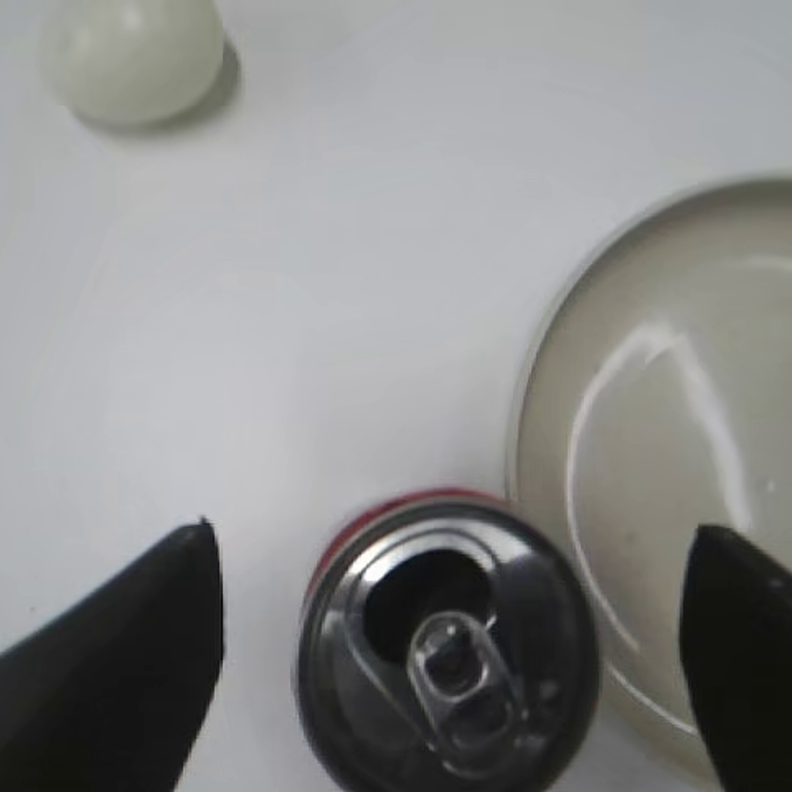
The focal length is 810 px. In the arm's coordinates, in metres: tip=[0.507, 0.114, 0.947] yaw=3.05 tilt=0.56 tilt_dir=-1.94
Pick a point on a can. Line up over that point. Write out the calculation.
Can: at (446, 667)
Where the gripper would land: (409, 571)
Offset right in the image: about 0.006 m
Offset up in the image: about -0.018 m
Image right, in the arm's axes = (cos(yaw), sin(yaw)) = (cos(3.05), sin(3.05)) = (-0.996, 0.091)
Image up, in the arm's axes = (-sin(yaw), cos(yaw)) = (-0.091, -0.996)
Move = offset right * image right + offset up * image up = 0.006 * (-0.996, 0.091) + (-0.018) * (-0.091, -0.996) = (-0.004, 0.018) m
Target = tip + move = (0.507, 0.114) + (-0.004, 0.018) = (0.503, 0.132) m
Distance to move = sqrt((-0.004)^2 + 0.018^2) = 0.018 m
Lined up before the move (within 0.02 m)? 0.018 < 0.02, so yes
